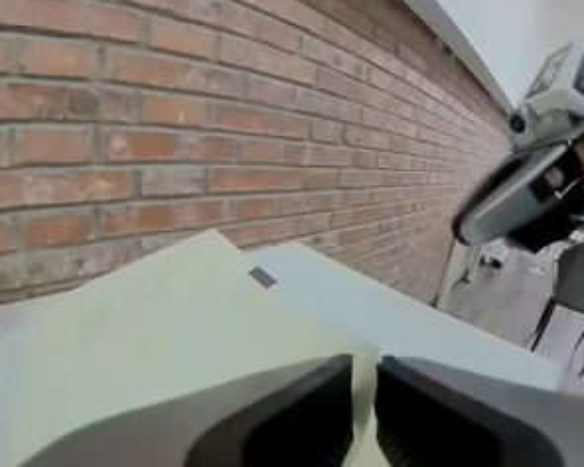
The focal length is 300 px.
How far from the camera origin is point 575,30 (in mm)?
1580

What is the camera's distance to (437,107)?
1046 mm

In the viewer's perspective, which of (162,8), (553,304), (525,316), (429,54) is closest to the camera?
(162,8)

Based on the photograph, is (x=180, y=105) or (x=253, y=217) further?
(x=253, y=217)

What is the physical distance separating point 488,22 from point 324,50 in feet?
2.69

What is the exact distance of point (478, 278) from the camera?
7.675 ft

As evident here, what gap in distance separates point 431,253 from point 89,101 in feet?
5.16

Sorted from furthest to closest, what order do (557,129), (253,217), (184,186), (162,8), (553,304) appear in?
(553,304), (253,217), (184,186), (162,8), (557,129)

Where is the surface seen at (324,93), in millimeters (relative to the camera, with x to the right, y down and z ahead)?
(69, -332, 659)

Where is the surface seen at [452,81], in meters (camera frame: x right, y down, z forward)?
(0.678, -0.665, 1.070)

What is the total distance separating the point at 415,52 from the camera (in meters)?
0.83

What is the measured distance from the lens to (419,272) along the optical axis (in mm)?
1466

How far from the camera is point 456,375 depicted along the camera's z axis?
82 millimetres

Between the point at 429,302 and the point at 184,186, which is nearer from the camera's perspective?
the point at 184,186

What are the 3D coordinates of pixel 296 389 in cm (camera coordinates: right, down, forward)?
(0.0, 4.8, 8.7)

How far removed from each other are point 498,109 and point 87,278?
2.34 meters

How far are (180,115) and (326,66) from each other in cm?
36.2

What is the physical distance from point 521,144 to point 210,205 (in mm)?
513

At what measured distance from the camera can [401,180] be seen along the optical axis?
3.376ft

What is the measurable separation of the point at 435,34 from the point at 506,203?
41.72 inches

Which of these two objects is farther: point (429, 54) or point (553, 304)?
point (553, 304)

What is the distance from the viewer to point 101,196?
0.44 meters

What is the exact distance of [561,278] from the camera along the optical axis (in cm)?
112.4
